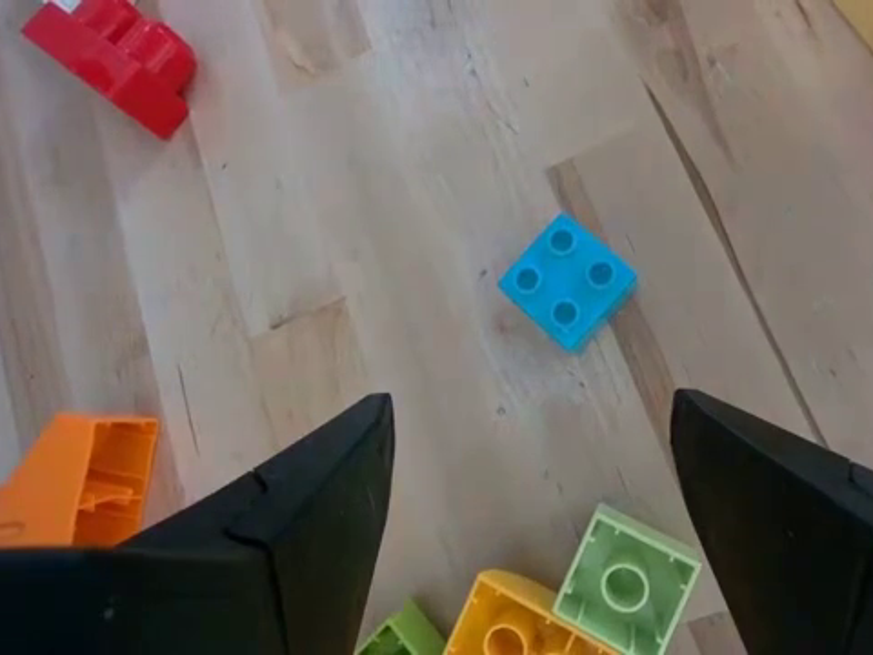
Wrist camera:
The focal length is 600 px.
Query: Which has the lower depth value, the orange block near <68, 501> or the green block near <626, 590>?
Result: The green block
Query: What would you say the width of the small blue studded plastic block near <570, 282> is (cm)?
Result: 3.3 cm
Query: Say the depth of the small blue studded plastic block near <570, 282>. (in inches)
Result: 7.2 in
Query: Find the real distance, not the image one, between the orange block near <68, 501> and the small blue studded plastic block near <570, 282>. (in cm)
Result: 19.1 cm
